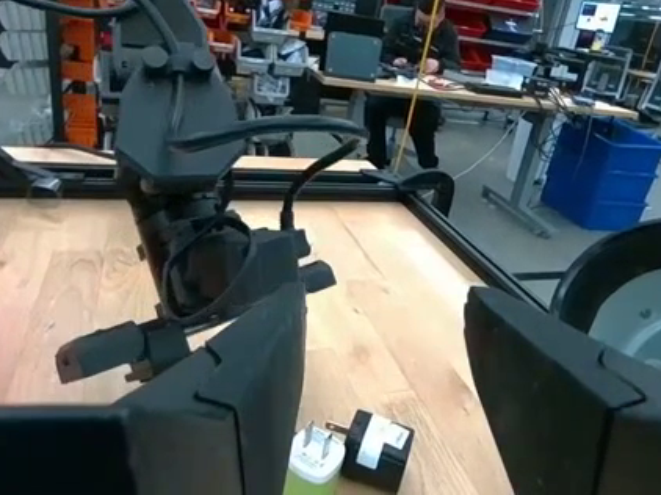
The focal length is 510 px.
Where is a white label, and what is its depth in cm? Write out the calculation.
Position in the image: (372, 445)
Opposite edges: (365, 465), (382, 416)
Span in pixels = √((382 - 365)² + (465 - 416)²) = 52 px
Physical span ≈ 3.0 cm
Depth = focal length × physical span / span in pixels = 510 × 3.0 / 52 = 29.4 cm
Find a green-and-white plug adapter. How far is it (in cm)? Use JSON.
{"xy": [317, 448], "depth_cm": 28.2}
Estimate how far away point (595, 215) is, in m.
2.964
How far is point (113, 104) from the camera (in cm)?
31.8
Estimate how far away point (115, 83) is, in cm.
32.1
